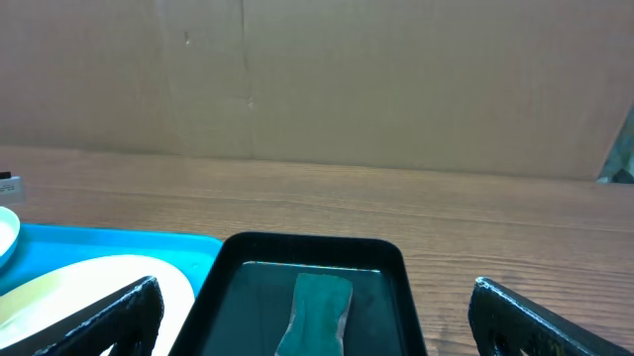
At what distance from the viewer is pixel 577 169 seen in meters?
0.60

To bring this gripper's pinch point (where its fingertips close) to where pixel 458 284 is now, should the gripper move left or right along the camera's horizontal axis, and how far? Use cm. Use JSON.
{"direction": "right", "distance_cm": 15.7}

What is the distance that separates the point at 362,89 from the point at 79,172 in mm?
530

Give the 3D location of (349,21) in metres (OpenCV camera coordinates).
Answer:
(0.057, -0.251, 0.516)

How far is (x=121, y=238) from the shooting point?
0.39 m

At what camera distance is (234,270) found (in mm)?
350

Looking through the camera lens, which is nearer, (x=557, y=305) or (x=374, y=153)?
(x=557, y=305)

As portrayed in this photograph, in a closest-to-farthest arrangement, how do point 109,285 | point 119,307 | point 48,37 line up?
point 119,307, point 109,285, point 48,37

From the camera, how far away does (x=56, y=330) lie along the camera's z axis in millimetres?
62

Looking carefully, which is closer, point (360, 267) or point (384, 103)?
point (360, 267)

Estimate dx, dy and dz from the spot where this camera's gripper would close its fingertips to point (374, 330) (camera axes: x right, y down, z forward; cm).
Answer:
(5.6, 10.6, 19.7)

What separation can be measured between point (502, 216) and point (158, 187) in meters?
0.55

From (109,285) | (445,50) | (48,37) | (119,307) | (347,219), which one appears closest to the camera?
(119,307)

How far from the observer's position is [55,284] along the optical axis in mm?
309

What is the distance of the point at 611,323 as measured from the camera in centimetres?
30.5

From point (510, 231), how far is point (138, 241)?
19.32 inches

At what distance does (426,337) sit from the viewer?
288 millimetres

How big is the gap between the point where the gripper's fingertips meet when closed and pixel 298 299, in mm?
206

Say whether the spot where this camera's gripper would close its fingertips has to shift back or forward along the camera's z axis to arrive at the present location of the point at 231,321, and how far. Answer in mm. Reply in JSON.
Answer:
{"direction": "forward", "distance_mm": 200}

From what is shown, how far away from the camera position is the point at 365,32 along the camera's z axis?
522mm

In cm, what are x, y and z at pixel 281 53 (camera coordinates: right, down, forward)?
(-5.5, -21.1, 55.0)

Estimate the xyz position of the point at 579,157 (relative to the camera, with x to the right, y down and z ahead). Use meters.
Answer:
(0.488, -0.035, 0.586)

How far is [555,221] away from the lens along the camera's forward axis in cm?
47.3

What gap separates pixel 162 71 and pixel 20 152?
364mm

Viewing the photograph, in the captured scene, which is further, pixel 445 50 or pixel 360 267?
pixel 445 50

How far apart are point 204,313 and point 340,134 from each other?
41.1cm

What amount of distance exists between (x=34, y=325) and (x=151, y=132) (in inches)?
16.96
